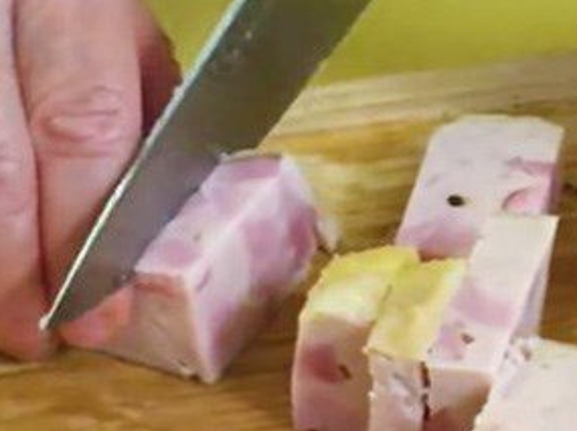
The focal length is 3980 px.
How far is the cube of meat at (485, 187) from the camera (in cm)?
100.8
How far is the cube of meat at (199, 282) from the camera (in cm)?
97.7
